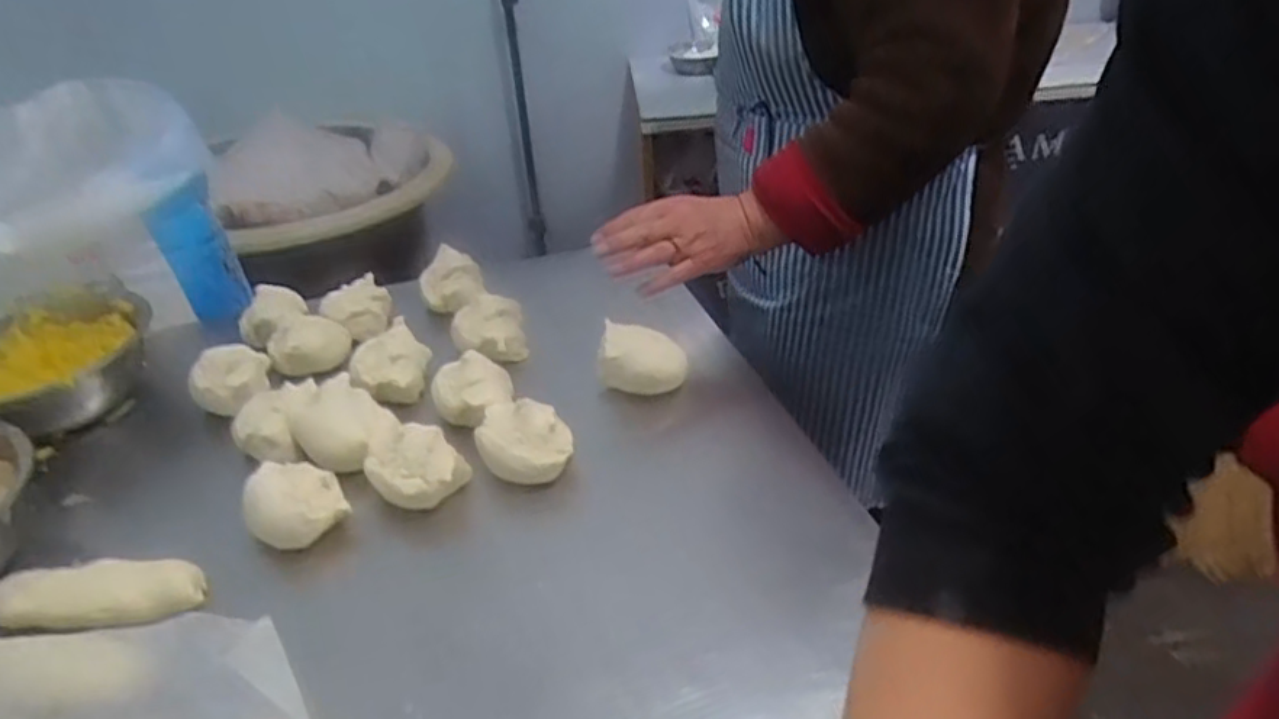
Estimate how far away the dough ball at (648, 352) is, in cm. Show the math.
Opposite edges: (597, 358), (687, 358)
Actual size ≈ 8.2 cm
Size in the image = 687 - 597 = 90 px
Focal length ≈ 850 px
Distance from the camera = focal length · actual size / size in the image = 850 · 8.2 / 90 = 77.4 cm
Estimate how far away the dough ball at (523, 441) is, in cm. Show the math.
Opposite edges: (474, 441), (573, 441)
Actual size ≈ 8.0 cm
Size in the image = 573 - 474 = 99 px
Distance from the camera = focal length · actual size / size in the image = 850 · 8.0 / 99 = 68.7 cm
